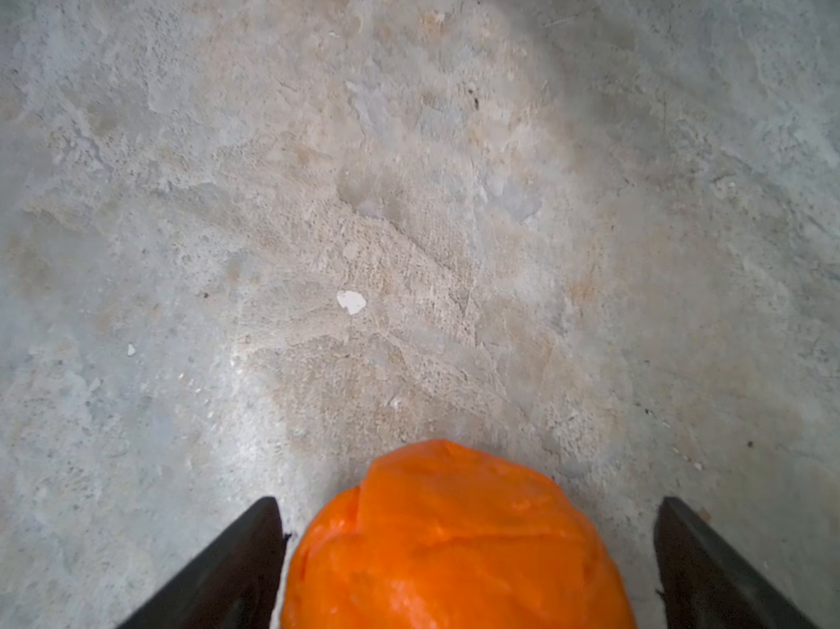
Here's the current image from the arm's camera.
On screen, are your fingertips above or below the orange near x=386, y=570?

above

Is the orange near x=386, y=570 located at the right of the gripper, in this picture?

no

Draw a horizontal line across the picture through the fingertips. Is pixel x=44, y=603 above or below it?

below

